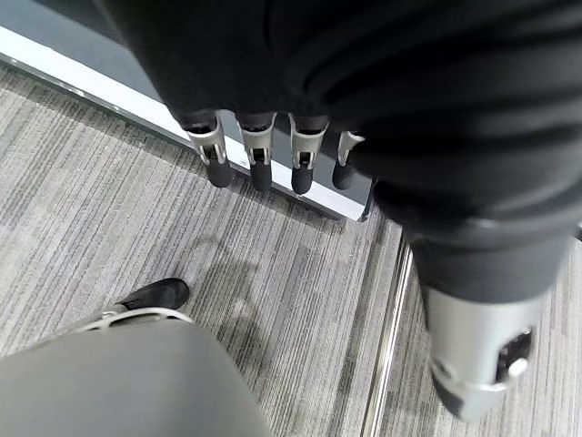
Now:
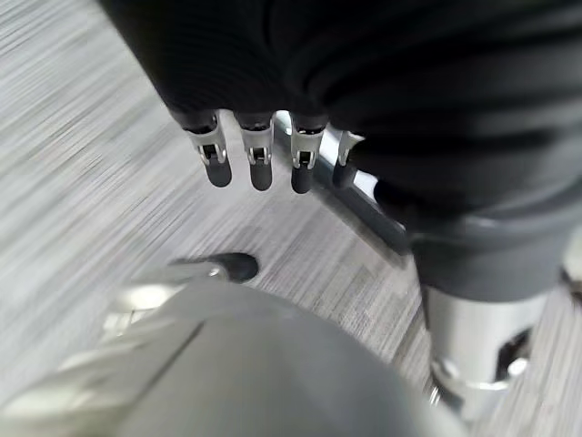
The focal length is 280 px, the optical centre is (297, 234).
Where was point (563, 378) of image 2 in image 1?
hidden
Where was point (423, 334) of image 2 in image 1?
[378, 288]
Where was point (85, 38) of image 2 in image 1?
out of view
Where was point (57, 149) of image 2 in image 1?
out of view
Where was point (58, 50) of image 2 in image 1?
out of view
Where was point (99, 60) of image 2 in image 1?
out of view
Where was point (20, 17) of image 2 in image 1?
out of view
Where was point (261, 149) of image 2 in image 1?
on the gripper
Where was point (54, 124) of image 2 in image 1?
out of view
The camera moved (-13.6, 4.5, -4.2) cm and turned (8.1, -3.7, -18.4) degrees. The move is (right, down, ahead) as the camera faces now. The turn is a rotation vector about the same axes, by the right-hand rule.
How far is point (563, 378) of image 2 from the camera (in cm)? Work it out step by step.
Match in image 1: hidden, so can't triangulate
Estimated depth ≈ 86.6 cm
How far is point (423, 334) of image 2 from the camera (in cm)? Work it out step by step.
Match in image 1: (378, 288)
Lens distortion: small
Without the rotation = (378, 288) rotated by (-8.1, 3.7, 18.4) degrees = (373, 359)
Disparity in x = 373 − 423 = -50 px
Pixels from centre = 373 − 297 = 76 px
Depth = (focal length × move right − pixels from centre × move ahead) ÷ disparity = (280 × (-13.6) − 76 × (-4.2)) ÷ (-50) = (-3808 − (-319.2)) ÷ (-50) = -3488.8 ÷ (-50) = 69.8 cm
